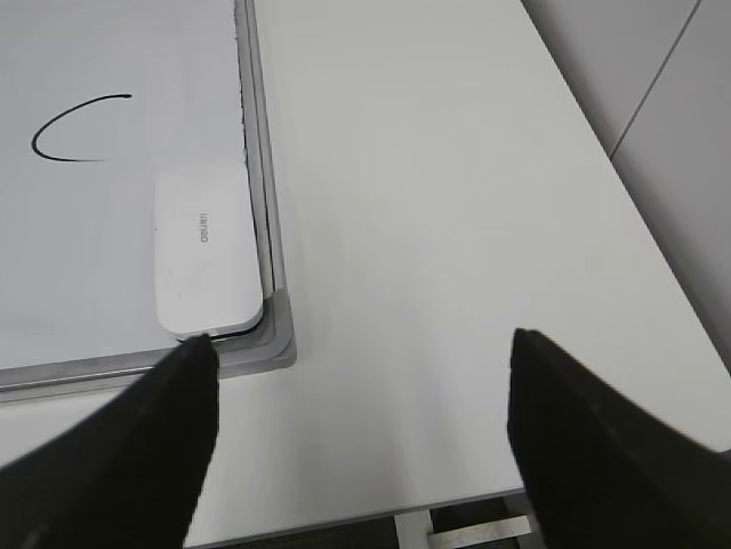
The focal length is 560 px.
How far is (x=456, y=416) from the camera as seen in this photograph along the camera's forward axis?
0.323 metres

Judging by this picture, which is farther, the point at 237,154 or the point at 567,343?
the point at 237,154

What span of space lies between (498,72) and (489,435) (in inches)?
12.91

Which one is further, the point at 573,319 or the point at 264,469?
the point at 573,319

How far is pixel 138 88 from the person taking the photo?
0.462m

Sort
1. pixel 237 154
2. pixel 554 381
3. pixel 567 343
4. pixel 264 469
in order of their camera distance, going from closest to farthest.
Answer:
1. pixel 554 381
2. pixel 264 469
3. pixel 567 343
4. pixel 237 154

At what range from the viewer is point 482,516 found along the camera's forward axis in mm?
302

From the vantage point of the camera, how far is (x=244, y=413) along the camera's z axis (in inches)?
12.53

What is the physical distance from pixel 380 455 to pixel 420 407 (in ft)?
0.118

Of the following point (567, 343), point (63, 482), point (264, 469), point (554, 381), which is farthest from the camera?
point (567, 343)

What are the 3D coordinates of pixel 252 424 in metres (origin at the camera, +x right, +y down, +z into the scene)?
(-0.064, 0.096, 0.315)

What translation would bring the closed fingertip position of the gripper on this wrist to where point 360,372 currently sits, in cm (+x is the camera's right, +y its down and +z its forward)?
(-0.3, 4.6, 21.4)

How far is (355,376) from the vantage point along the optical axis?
13.14 inches

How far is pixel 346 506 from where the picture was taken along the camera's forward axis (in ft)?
0.962

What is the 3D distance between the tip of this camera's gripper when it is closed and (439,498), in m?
0.207

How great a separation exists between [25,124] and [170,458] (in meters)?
0.433

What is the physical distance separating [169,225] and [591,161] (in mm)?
320

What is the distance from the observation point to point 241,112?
0.448m

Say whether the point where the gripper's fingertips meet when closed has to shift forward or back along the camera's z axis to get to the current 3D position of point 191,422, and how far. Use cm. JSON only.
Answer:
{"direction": "back", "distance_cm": 2.1}

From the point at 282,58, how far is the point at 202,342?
43.6cm

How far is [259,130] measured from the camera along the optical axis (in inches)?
17.31

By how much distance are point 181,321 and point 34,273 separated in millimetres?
118

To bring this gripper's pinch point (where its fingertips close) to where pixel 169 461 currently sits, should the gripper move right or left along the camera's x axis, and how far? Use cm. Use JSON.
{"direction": "left", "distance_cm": 3.1}

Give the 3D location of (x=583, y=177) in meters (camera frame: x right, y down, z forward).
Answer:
(0.166, -0.059, 0.435)

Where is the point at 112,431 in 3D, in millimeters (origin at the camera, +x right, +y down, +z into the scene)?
(-36, 25, 80)

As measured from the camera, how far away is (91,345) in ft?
1.080

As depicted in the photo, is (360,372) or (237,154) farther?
(237,154)
